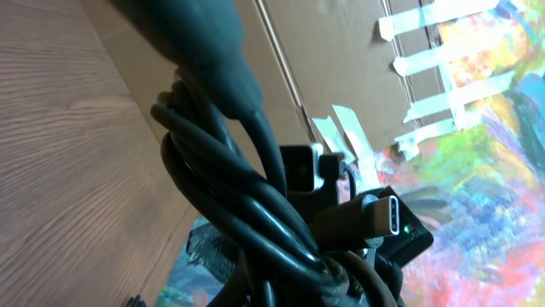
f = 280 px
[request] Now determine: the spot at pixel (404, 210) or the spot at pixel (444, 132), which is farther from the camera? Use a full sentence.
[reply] Checking the spot at pixel (404, 210) against the spot at pixel (444, 132), the farther from the camera turns out to be the spot at pixel (444, 132).
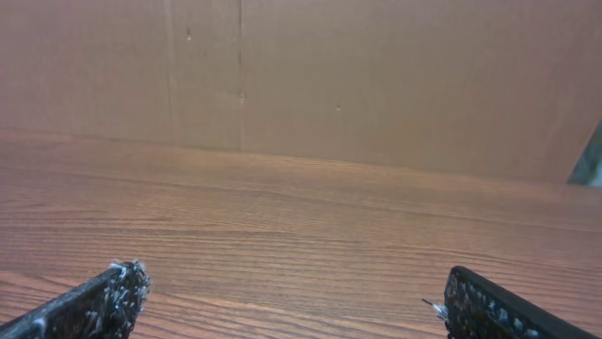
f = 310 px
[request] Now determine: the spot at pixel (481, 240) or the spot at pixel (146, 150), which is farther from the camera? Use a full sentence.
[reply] Checking the spot at pixel (481, 240) against the spot at pixel (146, 150), the farther from the camera turns out to be the spot at pixel (146, 150).
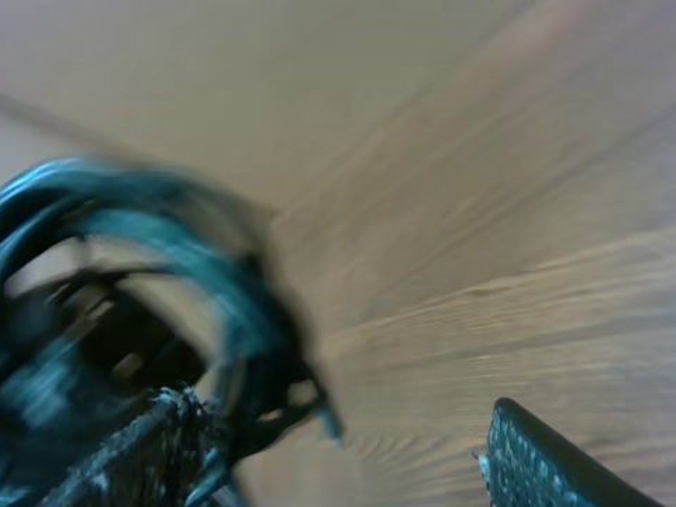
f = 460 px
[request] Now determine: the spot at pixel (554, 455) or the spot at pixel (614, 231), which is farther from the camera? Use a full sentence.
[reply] Checking the spot at pixel (554, 455) against the spot at pixel (614, 231), the farther from the camera turns out to be the spot at pixel (614, 231).
